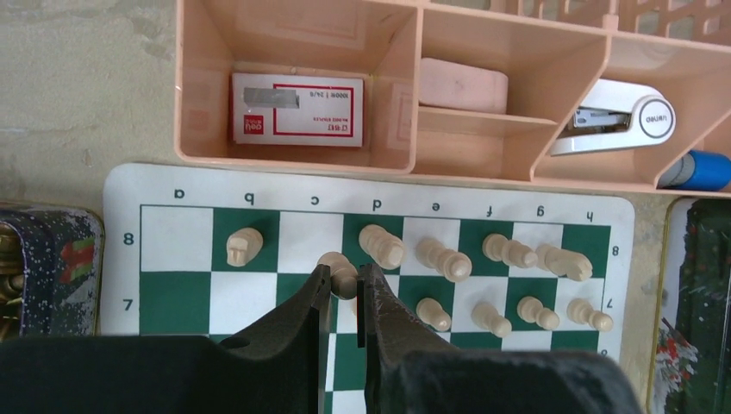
**Would you say the board at (172, 293) lies more than 10cm from where the camera is? True or false?**
true

**What's the camera's distance to the spot at (524, 100)? Use centimeters. Reply in plain English.**
Its depth is about 19.6cm.

**Depth to the spot at (457, 271), please. Use centimeters. Reply in plain English.**
18.5cm.

**The spot at (9, 266) is how far from the camera? Use centimeters. Reply in plain English.**
The camera is 17.9cm from the spot at (9, 266).

**Camera-wise, the spot at (685, 98) or the spot at (396, 303), which is closer? Reply in plain English.**
The spot at (396, 303) is in front.

**What distance separates the spot at (4, 274) from the camera? Use centimeters. Reply in plain English.**
The spot at (4, 274) sits about 17.8cm away.

